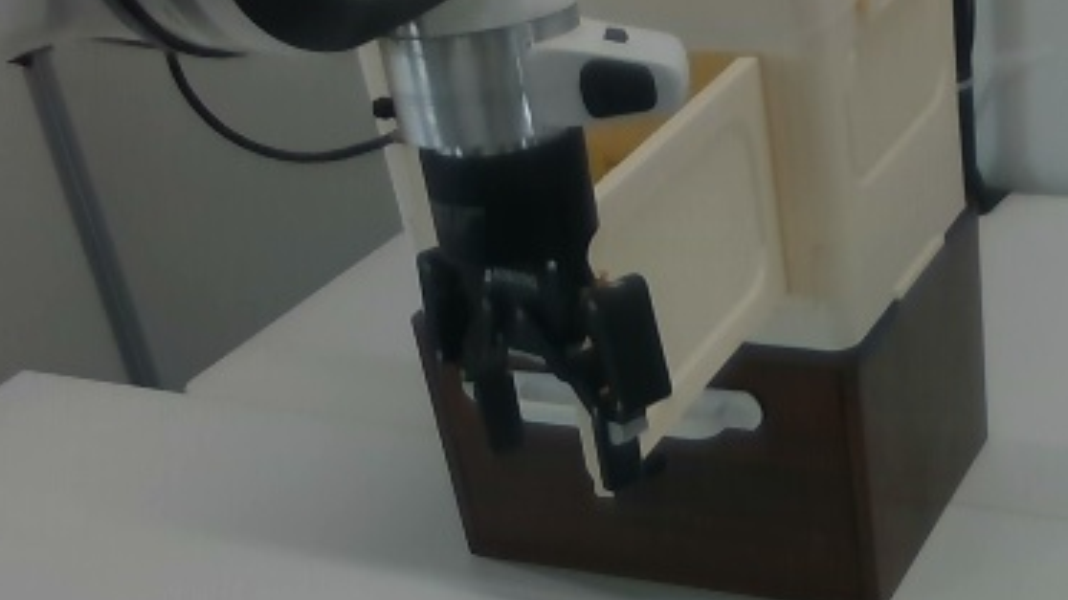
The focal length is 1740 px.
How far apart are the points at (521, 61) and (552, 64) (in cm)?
1.3
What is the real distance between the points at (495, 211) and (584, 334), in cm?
7.6
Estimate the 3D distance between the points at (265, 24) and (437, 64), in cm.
9.2
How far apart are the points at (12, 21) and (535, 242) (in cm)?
22.7
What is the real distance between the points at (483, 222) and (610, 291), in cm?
6.4
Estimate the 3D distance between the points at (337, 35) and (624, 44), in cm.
13.3
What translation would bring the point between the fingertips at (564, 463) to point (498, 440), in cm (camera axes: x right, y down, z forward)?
-3.6, -1.3, 2.3
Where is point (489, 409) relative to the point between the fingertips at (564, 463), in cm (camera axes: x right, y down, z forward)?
-3.9, -2.8, 1.4
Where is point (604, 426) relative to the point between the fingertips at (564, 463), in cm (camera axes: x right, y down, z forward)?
2.3, -1.4, -5.4
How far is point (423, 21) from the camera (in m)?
0.726
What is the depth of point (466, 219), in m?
0.772
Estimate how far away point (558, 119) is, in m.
0.750
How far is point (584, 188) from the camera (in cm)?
78.7
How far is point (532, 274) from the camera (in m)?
0.796
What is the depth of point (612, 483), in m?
0.822
